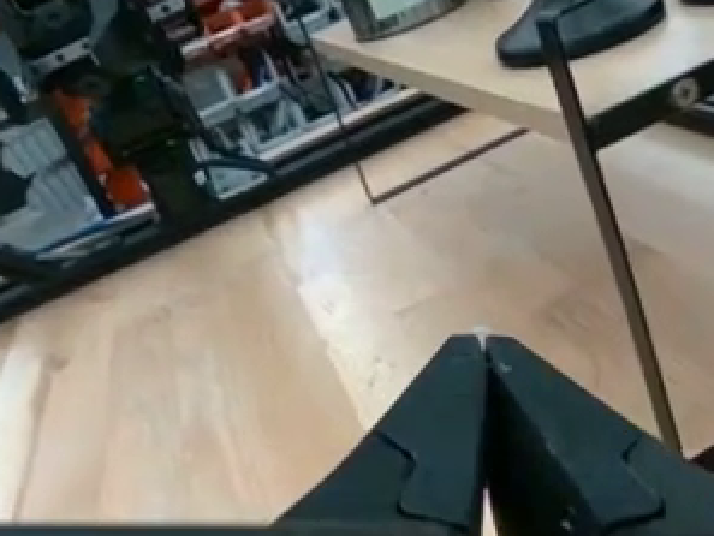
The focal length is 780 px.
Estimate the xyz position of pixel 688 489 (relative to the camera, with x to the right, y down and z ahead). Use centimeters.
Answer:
(2.7, 1.8, 6.3)

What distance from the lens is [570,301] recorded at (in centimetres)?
42.3

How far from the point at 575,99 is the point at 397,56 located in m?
0.197

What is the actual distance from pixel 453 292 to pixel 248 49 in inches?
86.31

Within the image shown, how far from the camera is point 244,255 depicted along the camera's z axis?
26.20 inches

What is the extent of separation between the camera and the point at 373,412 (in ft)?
1.323

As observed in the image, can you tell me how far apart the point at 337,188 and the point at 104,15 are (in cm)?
27.4

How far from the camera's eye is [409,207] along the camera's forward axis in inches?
24.60

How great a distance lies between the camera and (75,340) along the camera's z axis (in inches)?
25.29

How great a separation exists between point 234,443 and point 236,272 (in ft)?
0.768

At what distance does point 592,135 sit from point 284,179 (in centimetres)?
56.3

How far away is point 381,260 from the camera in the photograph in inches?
22.04

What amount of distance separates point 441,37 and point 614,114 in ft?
0.664

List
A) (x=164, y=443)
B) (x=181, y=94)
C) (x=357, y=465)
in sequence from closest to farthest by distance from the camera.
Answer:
(x=357, y=465) < (x=164, y=443) < (x=181, y=94)

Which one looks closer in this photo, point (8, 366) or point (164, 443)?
point (164, 443)

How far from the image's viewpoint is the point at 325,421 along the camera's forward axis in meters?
0.411

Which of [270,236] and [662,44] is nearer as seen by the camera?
[662,44]

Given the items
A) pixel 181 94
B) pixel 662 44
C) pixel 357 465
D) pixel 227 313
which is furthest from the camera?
pixel 181 94

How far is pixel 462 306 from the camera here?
1.510 ft

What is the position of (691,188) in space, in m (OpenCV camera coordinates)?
(0.212, -0.050, 0.479)

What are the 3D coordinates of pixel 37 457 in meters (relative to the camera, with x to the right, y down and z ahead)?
(-0.197, 0.117, 0.495)

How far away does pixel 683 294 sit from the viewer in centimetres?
38.8
